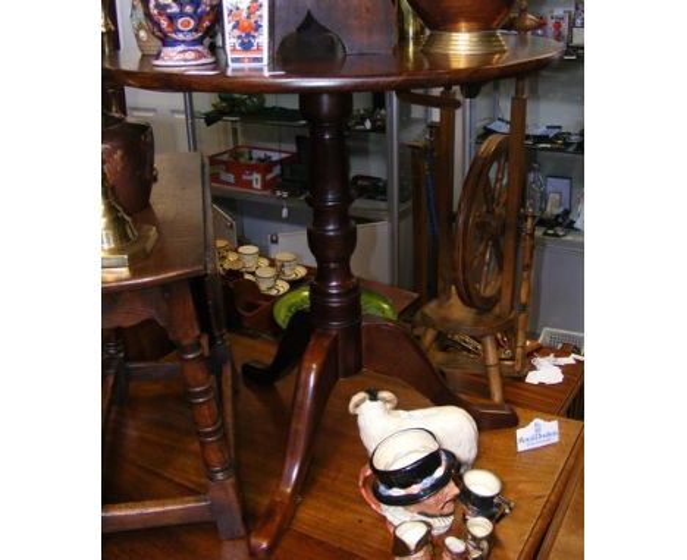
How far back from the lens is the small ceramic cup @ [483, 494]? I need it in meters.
Approx. 1.72 meters
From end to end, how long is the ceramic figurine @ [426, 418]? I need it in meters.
Approx. 0.21 meters
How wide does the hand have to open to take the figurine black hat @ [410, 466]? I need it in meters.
Approx. 0.12 meters
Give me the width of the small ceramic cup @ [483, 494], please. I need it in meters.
Approx. 0.09 meters
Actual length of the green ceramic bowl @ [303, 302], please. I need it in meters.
Approx. 0.25 meters
